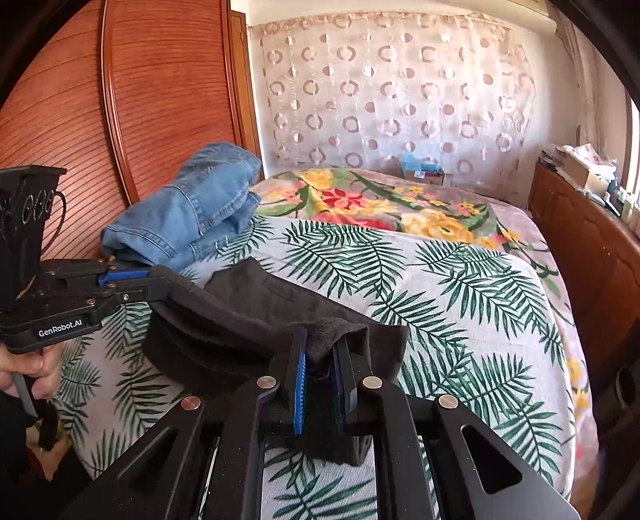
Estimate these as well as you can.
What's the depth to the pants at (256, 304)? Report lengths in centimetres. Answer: I'd estimate 25.9 cm.
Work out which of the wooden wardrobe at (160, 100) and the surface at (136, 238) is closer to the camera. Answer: The surface at (136, 238) is closest.
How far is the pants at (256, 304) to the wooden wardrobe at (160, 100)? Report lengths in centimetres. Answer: 99.0 cm
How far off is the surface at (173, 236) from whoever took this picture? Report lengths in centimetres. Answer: Its depth is about 27.1 cm.
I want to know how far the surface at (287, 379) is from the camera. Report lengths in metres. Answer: The surface at (287, 379) sits about 0.082 m away.
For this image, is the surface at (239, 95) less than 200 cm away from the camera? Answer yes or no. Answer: yes
